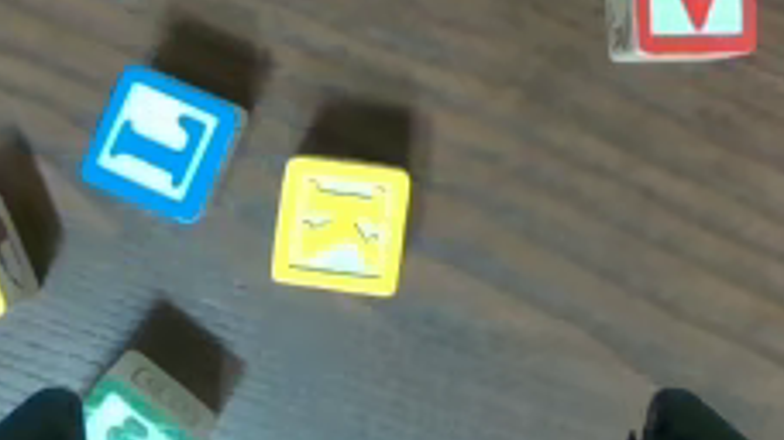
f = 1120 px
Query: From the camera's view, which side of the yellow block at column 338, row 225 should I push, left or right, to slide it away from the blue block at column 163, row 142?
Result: left
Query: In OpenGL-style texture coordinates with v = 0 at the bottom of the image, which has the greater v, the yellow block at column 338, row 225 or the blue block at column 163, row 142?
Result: the blue block
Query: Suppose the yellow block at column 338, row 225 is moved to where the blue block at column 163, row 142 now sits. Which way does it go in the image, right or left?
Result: left
